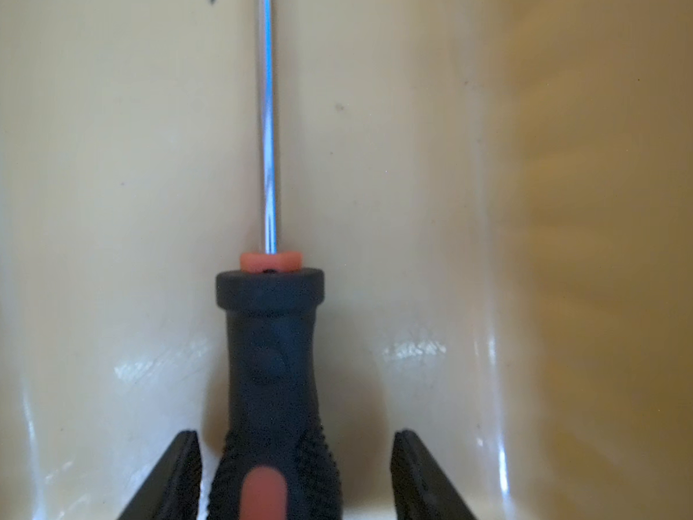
**What distance is the screwdriver at column 272, row 362 from the camera at in centimetres? Just the number.**
8.2

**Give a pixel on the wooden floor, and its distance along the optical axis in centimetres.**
can't see any wooden floor

**What distance is point column 48, row 126 from the camera at in centimetres? Just the number.**
9.3

